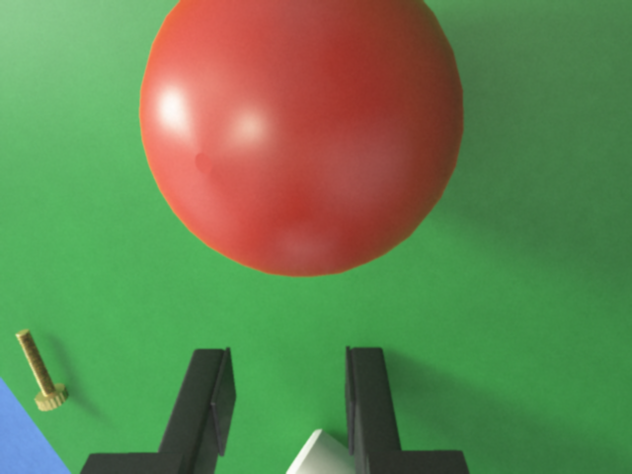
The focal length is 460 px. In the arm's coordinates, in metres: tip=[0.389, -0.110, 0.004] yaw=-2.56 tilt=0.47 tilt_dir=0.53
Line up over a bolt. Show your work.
Bolt: pixel (48, 390)
Going straight down, the gripper lands at: (309, 346)
Offset right in the image ~ -0.150 m
Offset up in the image ~ -0.076 m
Image right, in the arm's axes = (cos(yaw), sin(yaw)) = (cos(-2.56), sin(-2.56)) = (-0.836, -0.549)
Image up, in the arm's axes = (-sin(yaw), cos(yaw)) = (0.549, -0.836)
Move = offset right * image right + offset up * image up = -0.150 * (-0.836, -0.549) + (-0.076) * (0.549, -0.836) = (0.084, 0.146) m
New position = tip + move = (0.389, -0.110) + (0.084, 0.146) = (0.473, 0.036) m
Distance to move = sqrt(0.084**2 + 0.146**2) = 0.168 m
Lined up to begin with (within 0.02 m)? 0.168 >= 0.02, so no
